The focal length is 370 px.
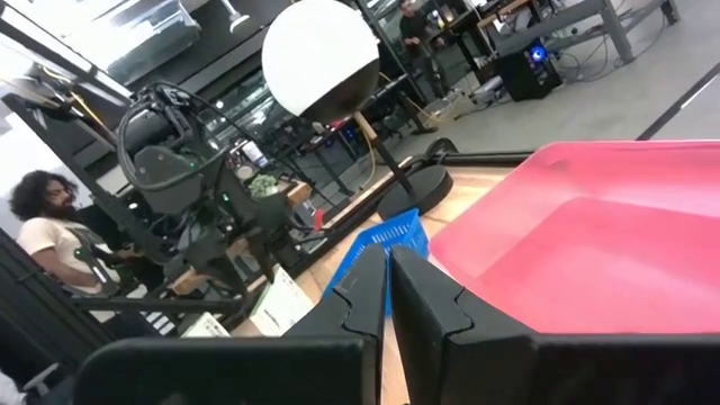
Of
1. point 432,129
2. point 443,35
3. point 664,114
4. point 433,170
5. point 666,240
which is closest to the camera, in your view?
point 666,240

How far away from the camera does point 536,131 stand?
286.0cm

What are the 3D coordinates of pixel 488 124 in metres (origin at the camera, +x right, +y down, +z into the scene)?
(1.316, -0.770, 3.686)

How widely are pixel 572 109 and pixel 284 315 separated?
9.783 ft

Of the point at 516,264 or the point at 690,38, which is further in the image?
the point at 690,38

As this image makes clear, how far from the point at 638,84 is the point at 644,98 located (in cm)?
24.9

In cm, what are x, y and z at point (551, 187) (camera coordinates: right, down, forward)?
(21.8, -1.5, 41.1)

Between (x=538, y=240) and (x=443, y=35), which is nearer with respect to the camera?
(x=538, y=240)

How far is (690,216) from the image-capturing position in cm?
29.6

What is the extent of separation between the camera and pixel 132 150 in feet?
1.436

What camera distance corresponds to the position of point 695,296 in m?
0.243

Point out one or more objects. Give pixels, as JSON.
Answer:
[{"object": "person", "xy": [51, 243]}]

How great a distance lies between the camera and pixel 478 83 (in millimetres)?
4440

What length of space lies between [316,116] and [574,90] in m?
3.194

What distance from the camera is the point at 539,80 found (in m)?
3.311

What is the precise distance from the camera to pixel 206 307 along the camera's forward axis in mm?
721

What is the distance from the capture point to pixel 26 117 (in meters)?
1.840

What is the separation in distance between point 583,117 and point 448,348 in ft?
9.902
